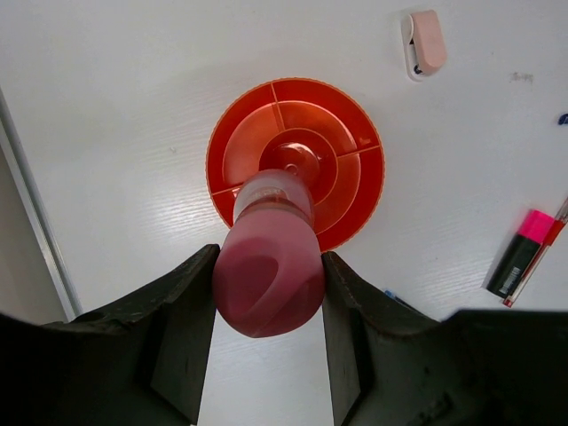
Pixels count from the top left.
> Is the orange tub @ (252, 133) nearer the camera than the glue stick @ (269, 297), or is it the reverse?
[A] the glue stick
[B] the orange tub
A
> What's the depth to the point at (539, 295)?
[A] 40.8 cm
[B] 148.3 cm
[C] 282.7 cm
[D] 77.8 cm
A
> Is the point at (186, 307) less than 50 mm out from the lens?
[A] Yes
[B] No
B
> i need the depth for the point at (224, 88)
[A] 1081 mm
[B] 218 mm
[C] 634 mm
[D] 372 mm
D
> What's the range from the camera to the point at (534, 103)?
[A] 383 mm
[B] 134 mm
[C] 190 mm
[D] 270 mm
A
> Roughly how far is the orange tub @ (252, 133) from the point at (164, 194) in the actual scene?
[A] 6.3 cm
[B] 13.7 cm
B
